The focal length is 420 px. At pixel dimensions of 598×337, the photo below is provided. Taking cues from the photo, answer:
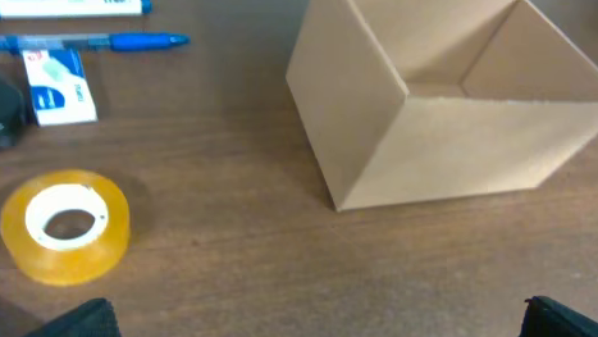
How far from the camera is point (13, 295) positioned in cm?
19.7

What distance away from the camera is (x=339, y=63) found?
10.07 inches

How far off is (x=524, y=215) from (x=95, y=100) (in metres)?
0.327

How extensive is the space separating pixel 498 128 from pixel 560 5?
0.581 meters

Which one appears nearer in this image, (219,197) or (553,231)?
(219,197)

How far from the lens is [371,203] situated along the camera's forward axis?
0.918 ft

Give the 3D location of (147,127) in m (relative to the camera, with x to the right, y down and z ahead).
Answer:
(-0.098, -0.027, 0.277)

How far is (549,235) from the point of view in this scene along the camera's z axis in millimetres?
317

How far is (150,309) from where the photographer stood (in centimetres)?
20.8

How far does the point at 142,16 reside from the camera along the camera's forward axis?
34.5cm

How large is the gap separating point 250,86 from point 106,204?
0.151 m

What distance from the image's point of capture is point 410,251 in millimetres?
271

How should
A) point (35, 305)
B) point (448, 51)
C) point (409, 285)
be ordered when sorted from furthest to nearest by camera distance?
point (448, 51) > point (409, 285) > point (35, 305)

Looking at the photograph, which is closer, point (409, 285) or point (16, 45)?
point (409, 285)

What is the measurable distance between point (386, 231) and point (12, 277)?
207 millimetres

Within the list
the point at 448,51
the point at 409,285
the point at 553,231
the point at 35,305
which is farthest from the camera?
the point at 448,51

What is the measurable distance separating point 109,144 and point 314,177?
0.131 metres

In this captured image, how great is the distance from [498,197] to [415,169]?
0.118m

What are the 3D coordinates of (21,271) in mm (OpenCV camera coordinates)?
(-131, 49, 204)

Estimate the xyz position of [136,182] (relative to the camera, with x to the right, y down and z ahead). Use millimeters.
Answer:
(-95, 8, 250)

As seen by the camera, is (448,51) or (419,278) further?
(448,51)

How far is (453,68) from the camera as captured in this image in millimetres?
388

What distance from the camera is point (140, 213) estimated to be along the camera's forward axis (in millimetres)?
238
